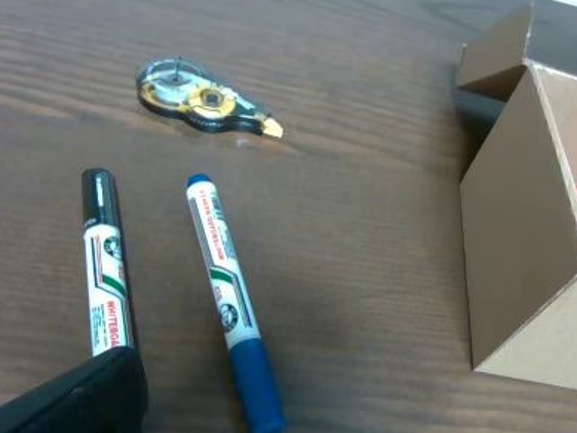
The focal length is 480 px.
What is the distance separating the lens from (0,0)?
36.4 centimetres

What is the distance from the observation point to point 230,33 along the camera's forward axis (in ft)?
1.264

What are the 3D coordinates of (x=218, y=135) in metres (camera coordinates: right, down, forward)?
(-0.042, -0.051, 0.313)

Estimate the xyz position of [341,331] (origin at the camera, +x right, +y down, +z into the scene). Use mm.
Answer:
(27, 57, 239)

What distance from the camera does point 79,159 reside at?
0.932ft

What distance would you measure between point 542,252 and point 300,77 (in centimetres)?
23.2

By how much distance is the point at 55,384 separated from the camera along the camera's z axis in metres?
0.081

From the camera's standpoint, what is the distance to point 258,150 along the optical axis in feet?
1.014

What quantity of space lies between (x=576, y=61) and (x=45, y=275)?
506 millimetres

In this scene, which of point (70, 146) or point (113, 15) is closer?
point (70, 146)

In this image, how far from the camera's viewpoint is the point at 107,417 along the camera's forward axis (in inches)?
3.54

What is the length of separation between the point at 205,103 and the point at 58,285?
136mm

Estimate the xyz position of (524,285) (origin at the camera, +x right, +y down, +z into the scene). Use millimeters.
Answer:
(104, 31, 200)

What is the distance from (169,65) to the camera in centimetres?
32.1

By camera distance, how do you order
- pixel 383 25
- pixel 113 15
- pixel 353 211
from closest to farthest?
pixel 353 211 < pixel 113 15 < pixel 383 25

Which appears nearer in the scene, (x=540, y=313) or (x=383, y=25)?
(x=540, y=313)

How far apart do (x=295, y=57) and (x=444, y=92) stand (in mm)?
125

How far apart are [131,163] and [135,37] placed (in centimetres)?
12.6

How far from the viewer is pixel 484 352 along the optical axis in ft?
0.744

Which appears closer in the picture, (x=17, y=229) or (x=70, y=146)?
(x=17, y=229)

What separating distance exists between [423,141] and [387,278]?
126 mm

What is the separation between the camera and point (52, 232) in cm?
25.3

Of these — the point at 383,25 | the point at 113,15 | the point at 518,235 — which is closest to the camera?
the point at 518,235
